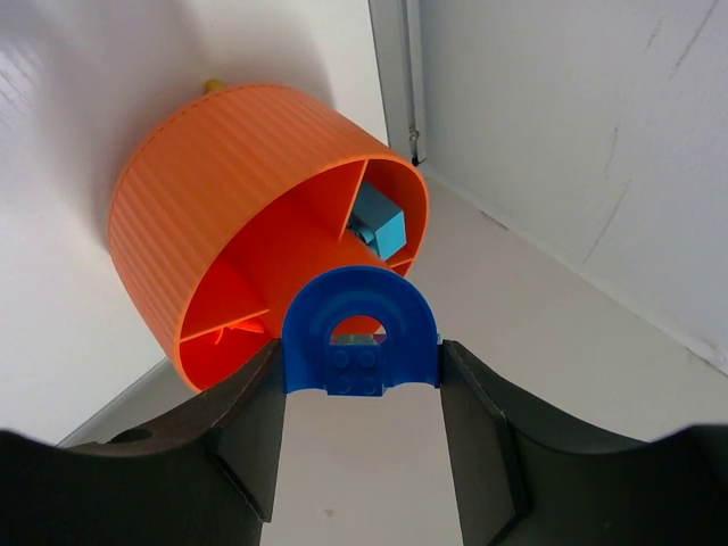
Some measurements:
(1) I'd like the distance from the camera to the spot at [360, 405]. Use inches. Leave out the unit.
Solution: 14.1
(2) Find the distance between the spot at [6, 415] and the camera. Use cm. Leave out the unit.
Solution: 26.0
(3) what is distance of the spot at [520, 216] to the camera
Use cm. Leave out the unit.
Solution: 39.8
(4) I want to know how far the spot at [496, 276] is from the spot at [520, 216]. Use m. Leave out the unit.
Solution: 0.058
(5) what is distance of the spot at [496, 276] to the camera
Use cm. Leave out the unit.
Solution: 39.3
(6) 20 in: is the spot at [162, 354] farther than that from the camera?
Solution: no
